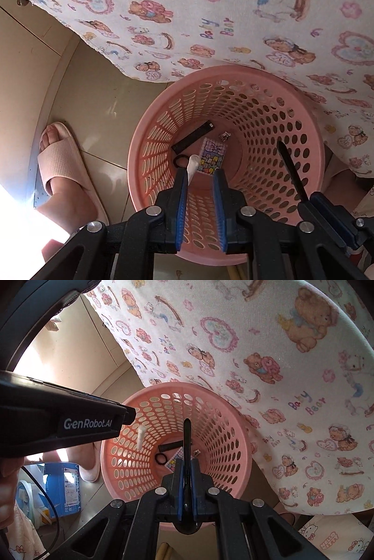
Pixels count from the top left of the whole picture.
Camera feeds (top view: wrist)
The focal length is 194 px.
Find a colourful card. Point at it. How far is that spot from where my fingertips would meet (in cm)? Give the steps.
Where the fingertips would meet: pixel (197, 174), depth: about 13.1 cm
Colourful card: pixel (214, 158), depth: about 39.3 cm
Ahead = object depth - fingertip depth = 39.3 - 13.1 = 26.2 cm
Right of the fingertips: about 3.4 cm
Down from the fingertips: about 3.6 cm
Total distance = sqrt(ahead^2 + right^2 + down^2) = sqrt(26.2^2 + 3.4^2 + 3.6^2) = 26.7 cm
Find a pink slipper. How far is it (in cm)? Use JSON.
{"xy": [64, 166], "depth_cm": 31.2}
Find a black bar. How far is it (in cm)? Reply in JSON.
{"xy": [193, 136], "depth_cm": 41.1}
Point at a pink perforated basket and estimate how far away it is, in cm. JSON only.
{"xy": [143, 166], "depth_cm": 21.3}
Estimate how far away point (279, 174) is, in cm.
30.1
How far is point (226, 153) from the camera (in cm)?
41.3
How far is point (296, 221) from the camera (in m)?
0.216
